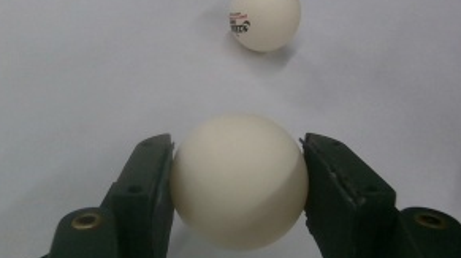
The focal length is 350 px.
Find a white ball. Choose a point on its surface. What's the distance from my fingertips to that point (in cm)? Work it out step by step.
Where the fingertips would meet: at (233, 163), depth ≈ 11.4 cm
White ball: at (266, 2), depth ≈ 17.7 cm
Ahead = object depth - fingertip depth = 17.7 - 11.4 = 6.3 cm
Right of the fingertips ≈ 2.3 cm
Down from the fingertips ≈ -7.9 cm
Distance = sqrt(ahead^2 + right^2 + down^2) = sqrt(6.3^2 + 2.3^2 + (-7.9)^2) = 10.4 cm
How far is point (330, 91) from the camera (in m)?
0.201
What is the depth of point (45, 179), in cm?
13.9
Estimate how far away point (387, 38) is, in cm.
24.2
